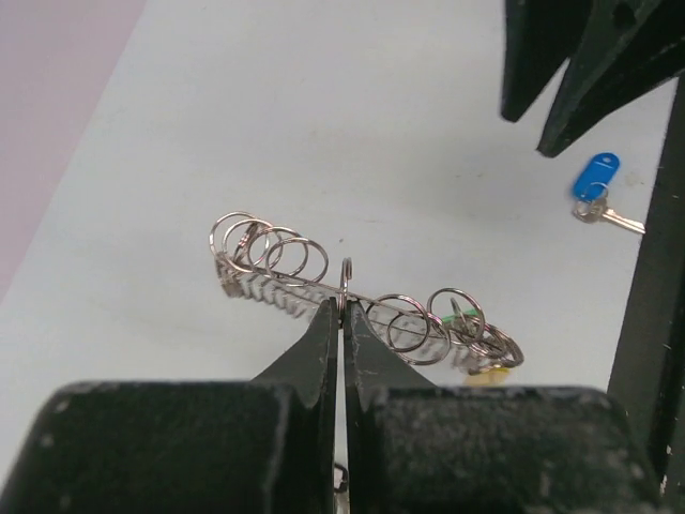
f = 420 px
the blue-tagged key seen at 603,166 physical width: 0.021 m
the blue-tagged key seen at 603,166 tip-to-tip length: 0.047 m
